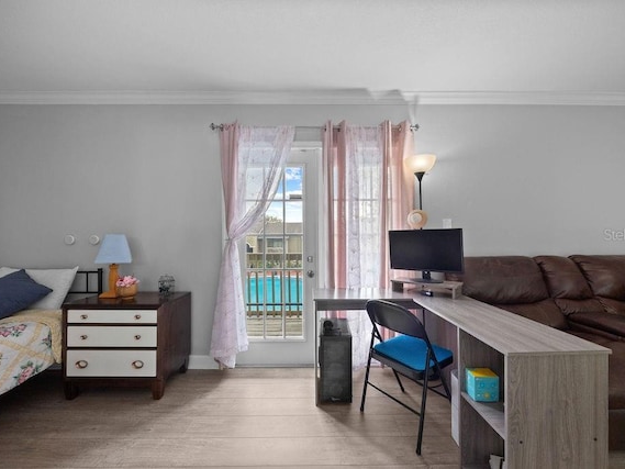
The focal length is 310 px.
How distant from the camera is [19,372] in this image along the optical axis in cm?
205

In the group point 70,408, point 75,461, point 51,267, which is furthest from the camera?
point 51,267

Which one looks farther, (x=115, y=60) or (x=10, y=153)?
(x=10, y=153)

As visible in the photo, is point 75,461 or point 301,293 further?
point 301,293

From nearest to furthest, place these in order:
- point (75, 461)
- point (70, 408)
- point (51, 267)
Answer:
point (75, 461), point (70, 408), point (51, 267)

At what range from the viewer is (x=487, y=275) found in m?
2.54

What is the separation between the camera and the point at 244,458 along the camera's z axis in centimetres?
173

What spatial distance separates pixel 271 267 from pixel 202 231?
0.74 meters

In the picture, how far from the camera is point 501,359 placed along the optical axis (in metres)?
1.63

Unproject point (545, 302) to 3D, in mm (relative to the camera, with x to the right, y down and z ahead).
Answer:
(1927, 564, 2495)

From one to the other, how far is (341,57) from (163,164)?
1.88 meters

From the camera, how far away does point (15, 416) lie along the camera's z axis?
2149 mm

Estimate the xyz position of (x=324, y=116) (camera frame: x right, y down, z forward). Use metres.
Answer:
(0.12, -1.13, 2.93)

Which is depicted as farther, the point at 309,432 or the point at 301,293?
the point at 301,293

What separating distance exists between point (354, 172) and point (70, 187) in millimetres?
2679

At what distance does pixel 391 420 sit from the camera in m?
2.06

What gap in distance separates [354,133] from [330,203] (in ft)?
2.29

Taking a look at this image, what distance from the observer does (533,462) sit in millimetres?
1169

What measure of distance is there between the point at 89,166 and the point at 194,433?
8.36 ft

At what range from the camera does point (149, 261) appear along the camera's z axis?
292cm

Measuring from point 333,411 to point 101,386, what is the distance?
5.97 ft

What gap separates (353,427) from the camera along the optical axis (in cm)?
199

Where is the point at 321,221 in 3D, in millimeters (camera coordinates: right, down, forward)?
(86, -125, 2933)
